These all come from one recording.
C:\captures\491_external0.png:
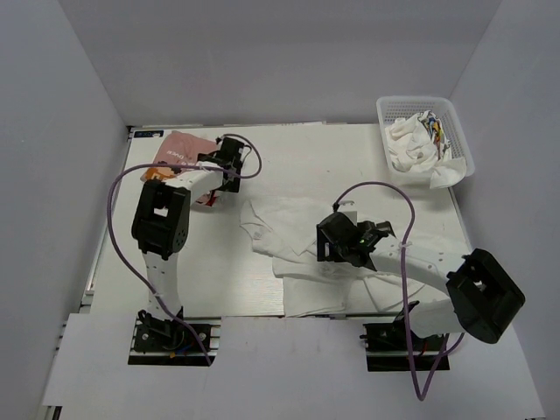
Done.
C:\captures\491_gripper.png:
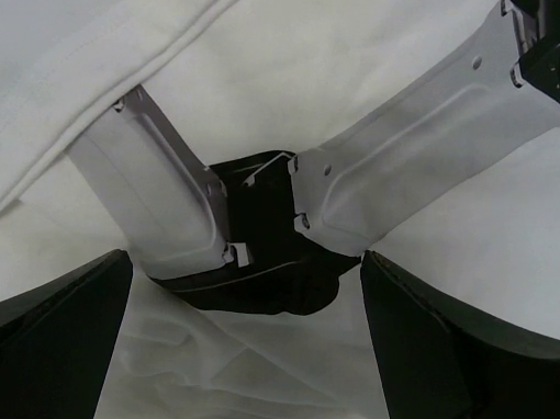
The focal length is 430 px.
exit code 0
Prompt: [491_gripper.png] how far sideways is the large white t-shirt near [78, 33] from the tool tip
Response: 6 cm to the left

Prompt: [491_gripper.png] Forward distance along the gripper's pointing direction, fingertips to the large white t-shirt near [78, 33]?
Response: ~6 cm

